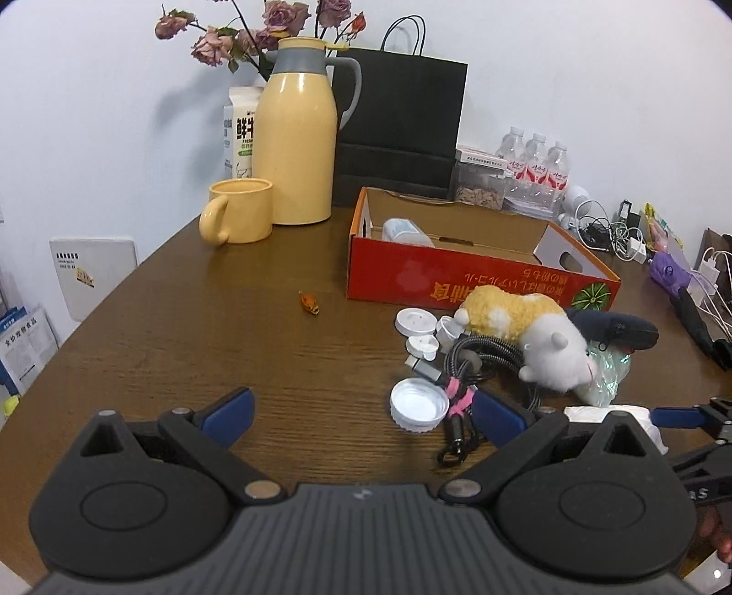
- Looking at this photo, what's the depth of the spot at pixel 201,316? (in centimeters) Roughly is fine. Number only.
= 31
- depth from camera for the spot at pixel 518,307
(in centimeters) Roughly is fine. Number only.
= 28
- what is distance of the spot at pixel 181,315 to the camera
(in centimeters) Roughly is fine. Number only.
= 31
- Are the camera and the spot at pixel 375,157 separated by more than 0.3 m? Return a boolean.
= true
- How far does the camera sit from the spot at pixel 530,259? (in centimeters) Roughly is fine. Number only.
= 54
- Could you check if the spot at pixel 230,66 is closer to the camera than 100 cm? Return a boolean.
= true
